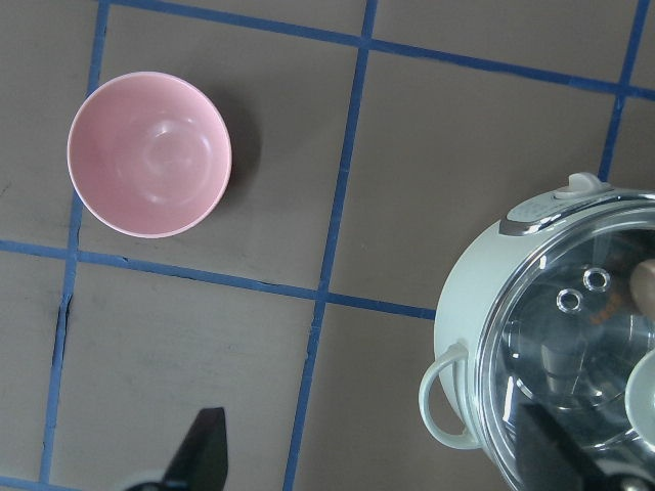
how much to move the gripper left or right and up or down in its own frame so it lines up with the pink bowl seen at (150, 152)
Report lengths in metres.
Left by 0.176 metres / up by 0.114 metres.
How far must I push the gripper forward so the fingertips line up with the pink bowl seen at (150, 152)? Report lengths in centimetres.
28.5 centimetres.
